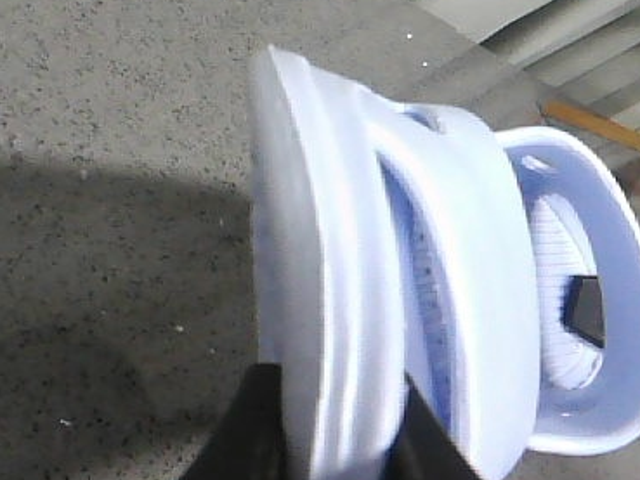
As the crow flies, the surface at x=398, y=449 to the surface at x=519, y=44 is 92.2 cm.
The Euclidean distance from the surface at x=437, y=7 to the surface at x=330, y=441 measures 73.3 cm.
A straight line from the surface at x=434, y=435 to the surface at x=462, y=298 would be 5.4 cm long.
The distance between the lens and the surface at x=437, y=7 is 78.4 cm.
